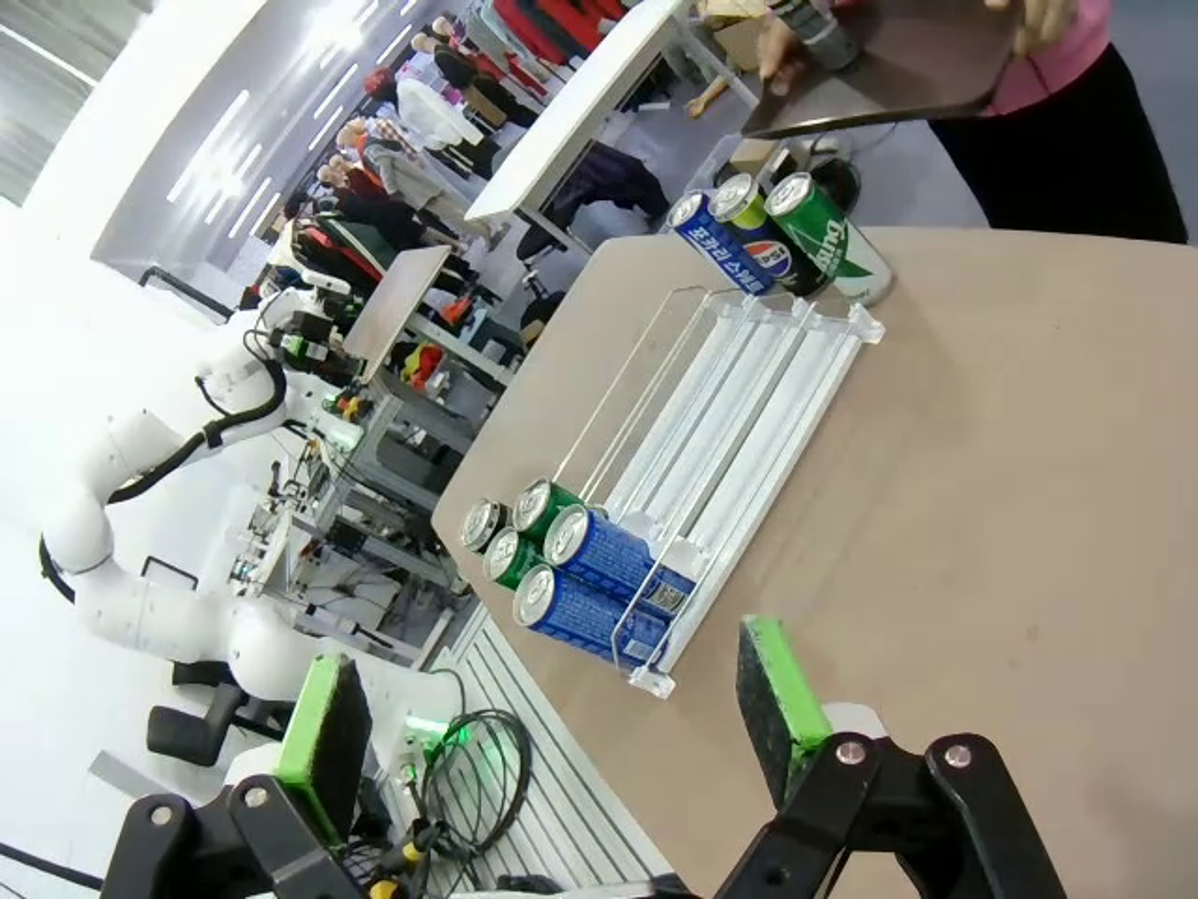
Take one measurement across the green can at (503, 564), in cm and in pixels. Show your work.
Real span ~ 4.9 cm
Endpoints: (490, 578), (528, 540)
Apparent span = sqrt((528 - 490)**2 + (578 - 540)**2) = 54 px
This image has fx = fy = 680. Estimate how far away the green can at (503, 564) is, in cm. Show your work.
Distance = focal length * real span / apparent span = 680 * 4.9 / 54 = 61.7 cm
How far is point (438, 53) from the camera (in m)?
4.216
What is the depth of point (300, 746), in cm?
9.9
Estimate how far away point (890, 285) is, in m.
0.583
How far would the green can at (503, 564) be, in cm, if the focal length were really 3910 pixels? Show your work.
Distance = focal length * real span / apparent span = 3910 * 4.9 / 54 = 354.8 cm
